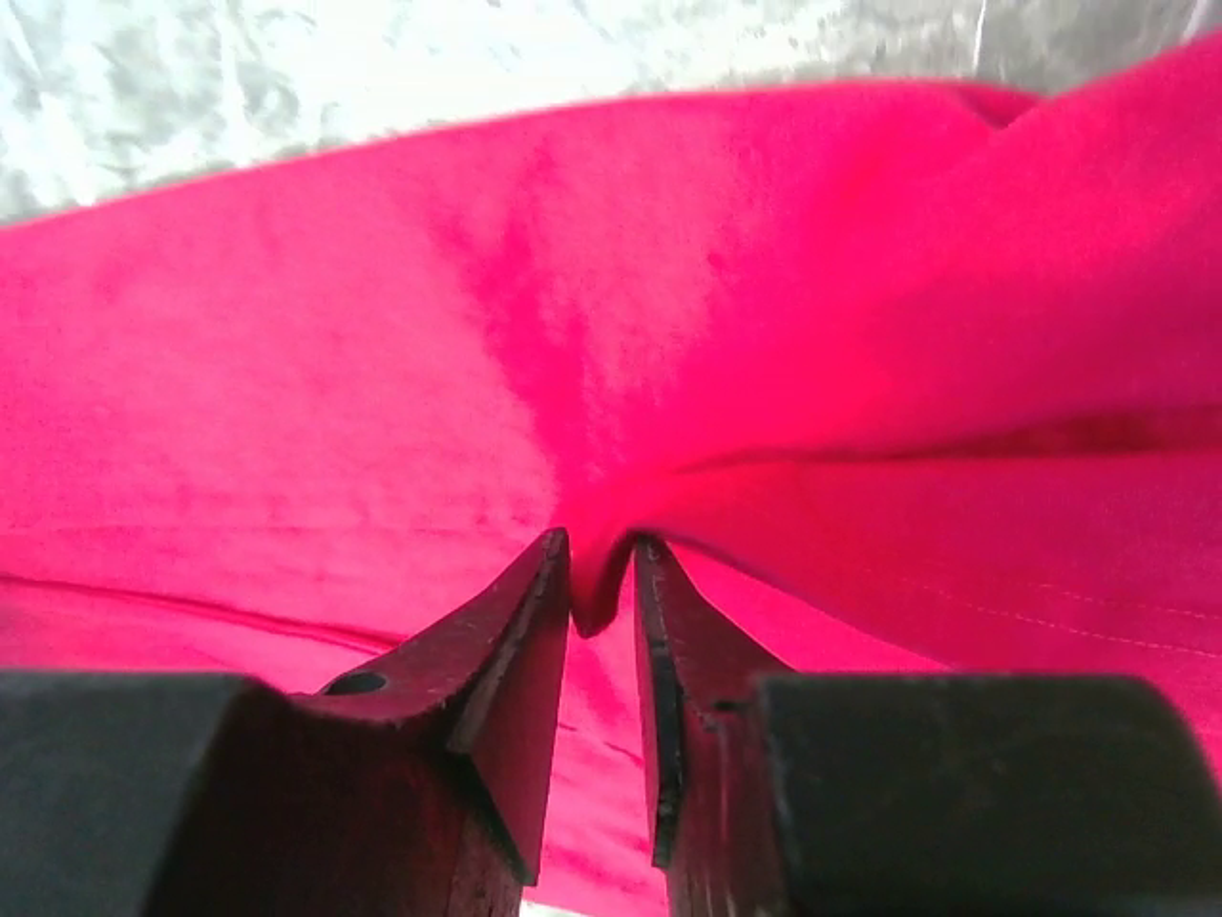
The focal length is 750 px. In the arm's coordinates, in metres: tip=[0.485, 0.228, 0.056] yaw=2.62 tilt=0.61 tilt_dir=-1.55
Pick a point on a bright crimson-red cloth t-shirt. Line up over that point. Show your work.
Bright crimson-red cloth t-shirt: at (875, 342)
Where the gripper would land: (642, 498)
Error right in the image ≈ 0.047 m
Error up in the image ≈ 0.039 m
Image right, in the arm's axes = (cos(yaw), sin(yaw)) = (cos(2.62), sin(2.62)) = (-0.867, 0.498)
Image up, in the arm's axes = (-sin(yaw), cos(yaw)) = (-0.498, -0.867)
Move = error right × image right + error up × image up = 0.047 × (-0.867, 0.498) + 0.039 × (-0.498, -0.867) = (-0.060, -0.010) m
New position = tip + move = (0.485, 0.228) + (-0.060, -0.010) = (0.425, 0.218) m
Distance to move = √((-0.060)² + (-0.010)²) = 0.061 m
Lined up already (within 0.02 m)? 0.061 ≥ 0.02, so no
